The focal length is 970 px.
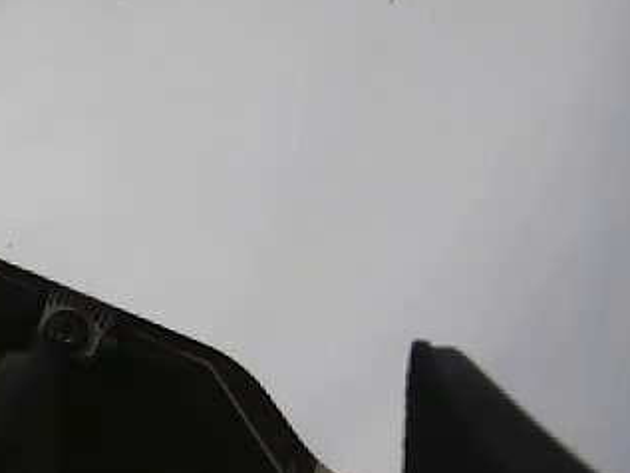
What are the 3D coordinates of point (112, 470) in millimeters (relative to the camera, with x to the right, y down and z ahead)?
(-211, 243, 1008)

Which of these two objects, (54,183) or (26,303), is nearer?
(54,183)

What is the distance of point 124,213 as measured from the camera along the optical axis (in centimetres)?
34.5

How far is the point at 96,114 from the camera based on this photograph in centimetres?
34.1

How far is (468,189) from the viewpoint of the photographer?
33.8 cm

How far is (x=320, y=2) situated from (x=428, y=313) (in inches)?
4.45

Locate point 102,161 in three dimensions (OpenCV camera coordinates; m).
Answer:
(-0.076, -0.027, 0.343)

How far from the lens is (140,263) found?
346 millimetres

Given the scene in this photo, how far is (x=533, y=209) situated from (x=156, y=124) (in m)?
0.133

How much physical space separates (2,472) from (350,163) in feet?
0.831

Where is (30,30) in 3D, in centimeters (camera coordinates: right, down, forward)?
(-10.1, -7.3, 33.9)

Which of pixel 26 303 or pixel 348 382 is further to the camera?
pixel 26 303

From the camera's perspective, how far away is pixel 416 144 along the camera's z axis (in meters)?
0.337

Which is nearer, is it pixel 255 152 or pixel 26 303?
pixel 255 152

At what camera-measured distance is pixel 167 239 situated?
13.57 inches

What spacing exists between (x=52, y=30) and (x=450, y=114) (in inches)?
5.60

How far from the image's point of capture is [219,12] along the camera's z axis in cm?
33.6

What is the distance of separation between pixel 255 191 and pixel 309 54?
51 mm

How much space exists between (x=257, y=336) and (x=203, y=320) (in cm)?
2.0

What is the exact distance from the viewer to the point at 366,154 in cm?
33.8

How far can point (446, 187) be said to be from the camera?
33.8 centimetres
